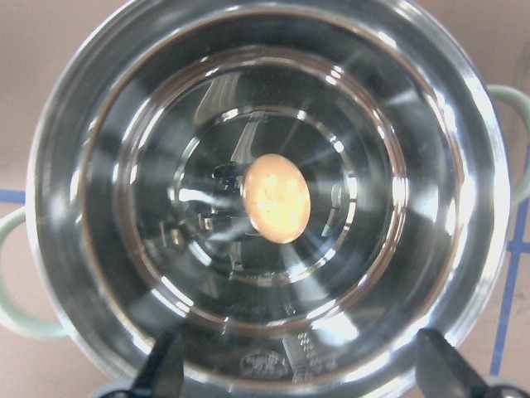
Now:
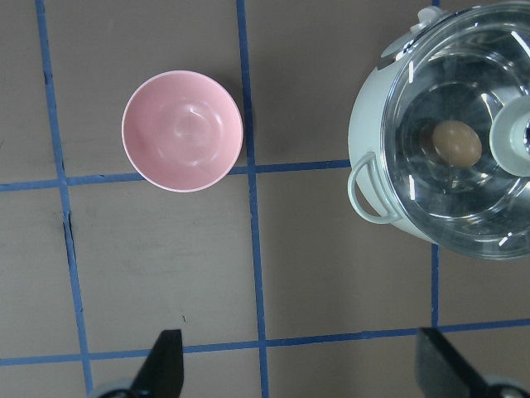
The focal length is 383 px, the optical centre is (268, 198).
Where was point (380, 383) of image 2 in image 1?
out of view
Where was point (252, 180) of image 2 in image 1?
out of view
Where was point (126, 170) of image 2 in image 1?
out of view
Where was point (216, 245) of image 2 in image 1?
out of view
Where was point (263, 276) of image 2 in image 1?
out of view
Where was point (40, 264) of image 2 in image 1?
out of view
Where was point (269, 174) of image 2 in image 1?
out of view
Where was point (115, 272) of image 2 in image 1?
out of view
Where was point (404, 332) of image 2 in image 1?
out of view
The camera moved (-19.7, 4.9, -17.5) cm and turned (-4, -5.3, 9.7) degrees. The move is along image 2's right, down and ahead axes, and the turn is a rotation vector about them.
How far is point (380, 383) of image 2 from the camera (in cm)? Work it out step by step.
Match in image 1: out of view, so can't triangulate
Depth by eye ≈ 53.7 cm
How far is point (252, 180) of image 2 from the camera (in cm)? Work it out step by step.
Match in image 1: out of view, so can't triangulate
Depth by eye ≈ 49.2 cm
